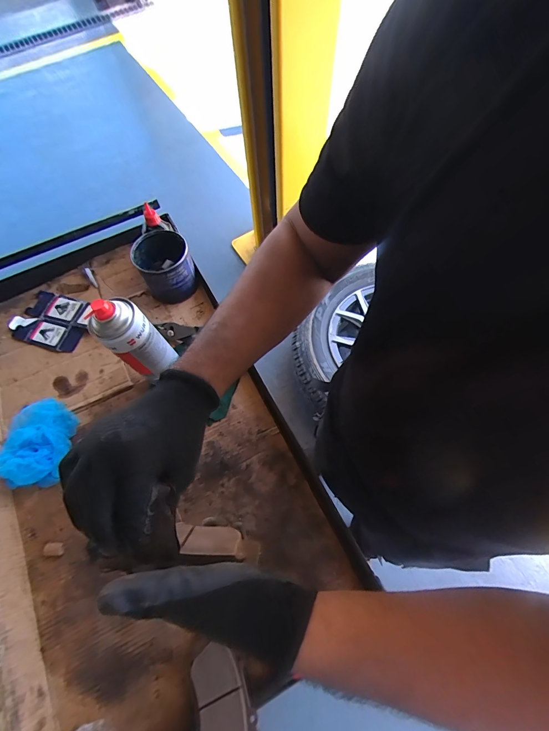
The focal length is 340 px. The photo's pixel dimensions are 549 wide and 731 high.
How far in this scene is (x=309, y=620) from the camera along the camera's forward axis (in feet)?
0.765

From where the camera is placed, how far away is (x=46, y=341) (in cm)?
64.0

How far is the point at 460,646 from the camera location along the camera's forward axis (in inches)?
8.93

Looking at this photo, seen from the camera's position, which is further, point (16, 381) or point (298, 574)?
point (16, 381)

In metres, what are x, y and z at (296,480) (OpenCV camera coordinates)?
(0.035, 0.181, 0.527)

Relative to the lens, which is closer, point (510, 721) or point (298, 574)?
point (510, 721)

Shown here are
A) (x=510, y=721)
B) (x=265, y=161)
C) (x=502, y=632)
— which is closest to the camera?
(x=510, y=721)

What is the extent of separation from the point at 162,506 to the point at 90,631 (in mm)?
359

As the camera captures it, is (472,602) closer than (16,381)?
Yes

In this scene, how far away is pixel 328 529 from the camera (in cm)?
49.3

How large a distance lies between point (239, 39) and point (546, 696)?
1.409 metres

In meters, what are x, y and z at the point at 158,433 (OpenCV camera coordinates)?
(-0.092, 0.054, 0.265)

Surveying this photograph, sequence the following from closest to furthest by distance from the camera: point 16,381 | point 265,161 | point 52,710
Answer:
point 52,710 < point 16,381 < point 265,161

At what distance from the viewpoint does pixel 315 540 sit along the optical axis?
1.607 ft

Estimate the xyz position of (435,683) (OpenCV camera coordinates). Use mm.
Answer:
(102, 201, 212)

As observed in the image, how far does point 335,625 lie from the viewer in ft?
0.755

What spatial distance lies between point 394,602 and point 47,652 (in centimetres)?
48.1

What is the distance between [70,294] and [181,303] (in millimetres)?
232

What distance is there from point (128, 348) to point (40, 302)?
1.284 ft

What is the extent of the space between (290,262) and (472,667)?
35.9cm

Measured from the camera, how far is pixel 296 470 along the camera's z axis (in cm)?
53.3

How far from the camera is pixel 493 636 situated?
231mm

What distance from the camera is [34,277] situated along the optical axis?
696 millimetres
